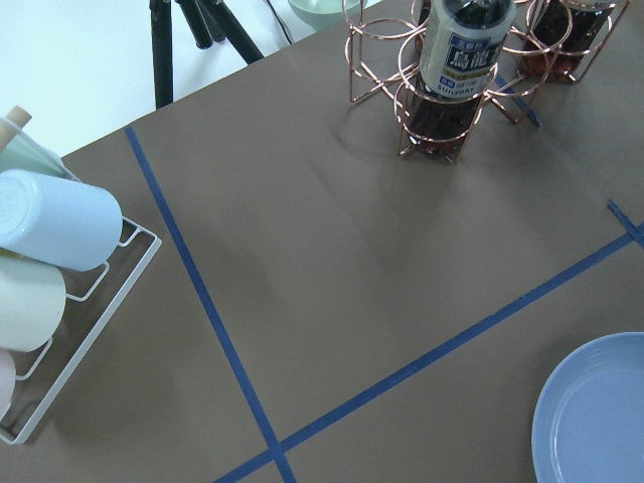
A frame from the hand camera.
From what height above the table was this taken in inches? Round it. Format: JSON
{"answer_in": 17}

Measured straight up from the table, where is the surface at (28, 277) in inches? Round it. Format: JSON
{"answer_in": 5}

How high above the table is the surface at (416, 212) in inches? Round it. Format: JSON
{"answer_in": 0}

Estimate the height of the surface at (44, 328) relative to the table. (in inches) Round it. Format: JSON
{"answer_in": 4}

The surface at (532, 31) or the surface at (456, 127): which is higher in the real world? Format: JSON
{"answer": "surface at (456, 127)"}

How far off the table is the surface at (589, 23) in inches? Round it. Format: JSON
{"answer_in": 3}

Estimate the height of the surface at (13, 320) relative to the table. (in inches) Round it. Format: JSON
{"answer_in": 4}

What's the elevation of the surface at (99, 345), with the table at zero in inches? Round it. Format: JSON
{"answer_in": 0}

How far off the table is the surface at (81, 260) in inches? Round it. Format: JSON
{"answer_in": 4}

